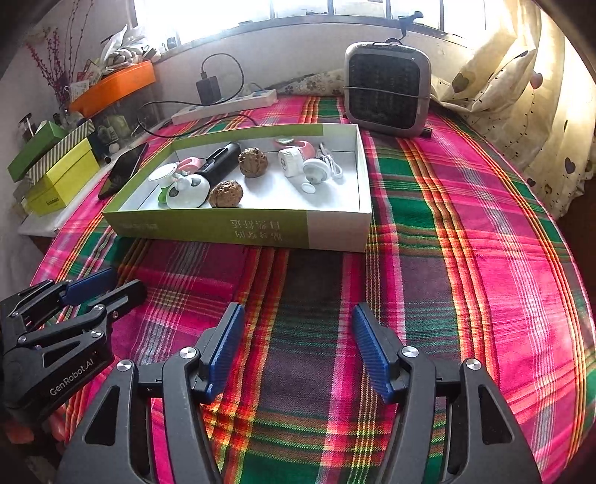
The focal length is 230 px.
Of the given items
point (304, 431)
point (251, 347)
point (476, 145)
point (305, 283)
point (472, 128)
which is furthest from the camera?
point (472, 128)

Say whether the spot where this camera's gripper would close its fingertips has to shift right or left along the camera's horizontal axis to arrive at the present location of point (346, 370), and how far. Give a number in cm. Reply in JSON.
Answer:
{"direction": "right", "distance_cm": 2.5}

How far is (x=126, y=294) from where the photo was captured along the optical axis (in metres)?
0.125

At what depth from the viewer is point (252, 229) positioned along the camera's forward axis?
14.8cm

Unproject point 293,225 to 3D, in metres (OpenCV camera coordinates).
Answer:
(-0.002, -0.015, 0.140)

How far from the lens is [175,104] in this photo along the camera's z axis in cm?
51.7

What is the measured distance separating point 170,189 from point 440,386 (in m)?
0.244

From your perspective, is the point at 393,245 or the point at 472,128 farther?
the point at 472,128

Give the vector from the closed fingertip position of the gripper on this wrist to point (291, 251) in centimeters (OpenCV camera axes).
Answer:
(-0.4, -3.6, 2.8)

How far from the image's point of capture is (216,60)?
1.377 feet

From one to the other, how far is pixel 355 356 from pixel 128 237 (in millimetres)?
231

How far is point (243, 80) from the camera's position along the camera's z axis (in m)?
0.464

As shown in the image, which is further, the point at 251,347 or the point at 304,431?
the point at 251,347

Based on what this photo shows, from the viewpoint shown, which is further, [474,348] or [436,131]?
[436,131]

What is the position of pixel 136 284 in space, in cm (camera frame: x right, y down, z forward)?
(-11.5, 2.5, 13.4)

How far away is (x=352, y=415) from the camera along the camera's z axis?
0.089 metres

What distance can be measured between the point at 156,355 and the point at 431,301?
177 mm

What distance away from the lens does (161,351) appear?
117 millimetres

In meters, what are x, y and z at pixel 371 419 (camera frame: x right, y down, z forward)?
(0.037, 0.084, 0.086)

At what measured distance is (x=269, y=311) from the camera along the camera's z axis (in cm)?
13.2

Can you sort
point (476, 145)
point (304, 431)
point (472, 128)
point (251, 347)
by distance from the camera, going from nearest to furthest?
1. point (304, 431)
2. point (251, 347)
3. point (476, 145)
4. point (472, 128)

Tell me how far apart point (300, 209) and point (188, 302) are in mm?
96

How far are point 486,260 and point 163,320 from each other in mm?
242

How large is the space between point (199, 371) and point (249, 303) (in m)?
0.069

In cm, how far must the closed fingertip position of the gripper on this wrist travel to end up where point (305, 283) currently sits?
2.0

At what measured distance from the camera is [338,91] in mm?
414

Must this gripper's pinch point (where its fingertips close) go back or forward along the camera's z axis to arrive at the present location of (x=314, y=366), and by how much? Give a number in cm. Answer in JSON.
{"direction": "back", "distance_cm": 2.0}
